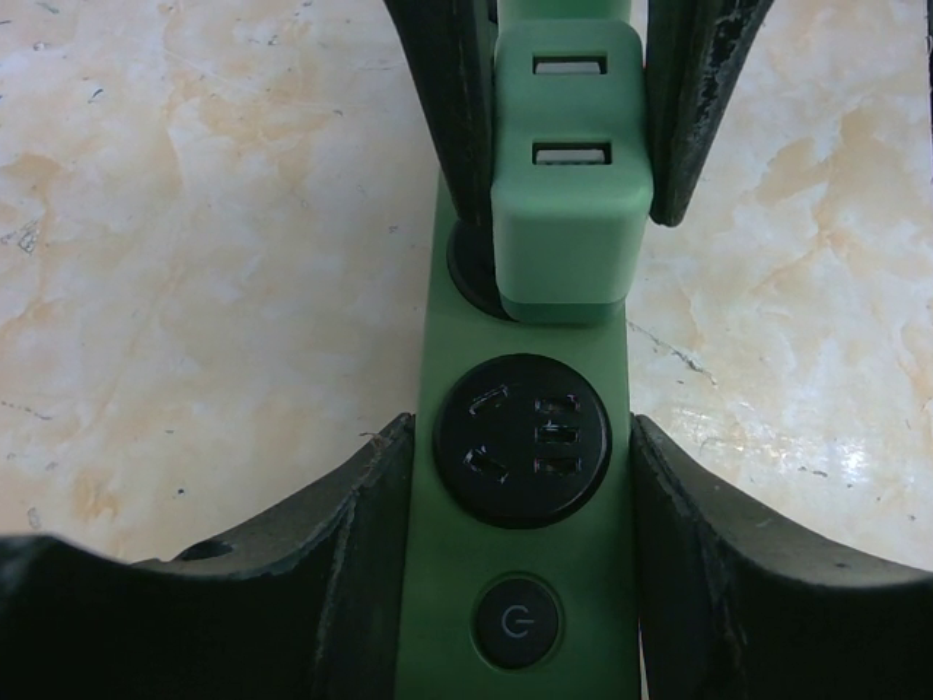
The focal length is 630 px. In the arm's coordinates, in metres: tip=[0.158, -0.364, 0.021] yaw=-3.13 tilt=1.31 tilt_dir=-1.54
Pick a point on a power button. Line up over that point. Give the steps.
Power button: at (518, 613)
Where the gripper would land: (522, 431)
Gap right in the picture ≈ 0.002 m
Gap up in the picture ≈ -0.040 m
Picture right, in the arm's axes = (cos(yaw), sin(yaw)) = (cos(-3.13), sin(-3.13)) = (-1.000, -0.012)
Picture up, in the arm's axes = (-sin(yaw), cos(yaw)) = (0.012, -1.000)
Move = gap right · picture right + gap up · picture up = 0.002 · (-1.000, -0.012) + (-0.040) · (0.012, -1.000) = (-0.002, 0.040) m
Goal = tip + move = (0.158, -0.364) + (-0.002, 0.040) = (0.156, -0.324) m
Length of the move = √((-0.002)² + 0.040²) = 0.040 m
Lined up to begin with (within 0.02 m)? 0.040 ≥ 0.02, so no
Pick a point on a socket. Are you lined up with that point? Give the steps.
Socket: at (522, 426)
Where the gripper would land: (522, 431)
Gap right in the picture ≈ 0.002 m
Gap up in the picture ≈ -0.005 m
Picture right, in the arm's axes = (cos(yaw), sin(yaw)) = (cos(-3.13), sin(-3.13)) = (-1.000, -0.012)
Picture up, in the arm's axes = (-sin(yaw), cos(yaw)) = (0.012, -1.000)
Move = gap right · picture right + gap up · picture up = 0.002 · (-1.000, -0.012) + (-0.005) · (0.012, -1.000) = (-0.002, 0.005) m
Goal = tip + move = (0.158, -0.364) + (-0.002, 0.005) = (0.156, -0.359) m
Length of the move = √((-0.002)² + 0.005²) = 0.005 m
Lined up (within 0.02 m)? 0.005 < 0.02, so yes
